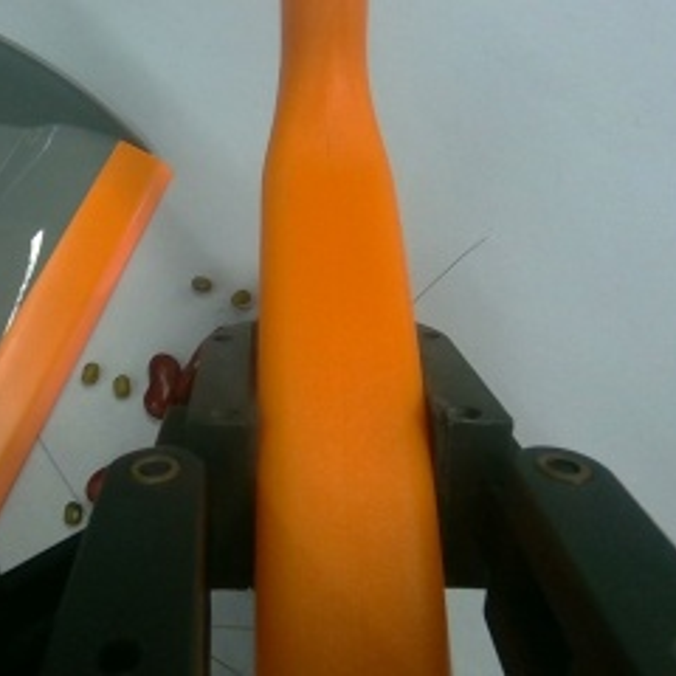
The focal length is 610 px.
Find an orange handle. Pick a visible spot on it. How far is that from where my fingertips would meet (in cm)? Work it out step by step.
Where the fingertips would meet: at (315, 373), depth ≈ 11.2 cm
Orange handle: at (347, 547), depth ≈ 7.3 cm
Forward = object depth − fingertip depth = 7.3 − 11.2 = -3.9 cm
Right of the fingertips ≈ 0.1 cm
Down from the fingertips ≈ 1.9 cm
Total distance = √(forward² + right² + down²) = √((-3.9)² + 0.1² + 1.9²) = 4.3 cm
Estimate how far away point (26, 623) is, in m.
0.06
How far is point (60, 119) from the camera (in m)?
0.18
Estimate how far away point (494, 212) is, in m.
0.18
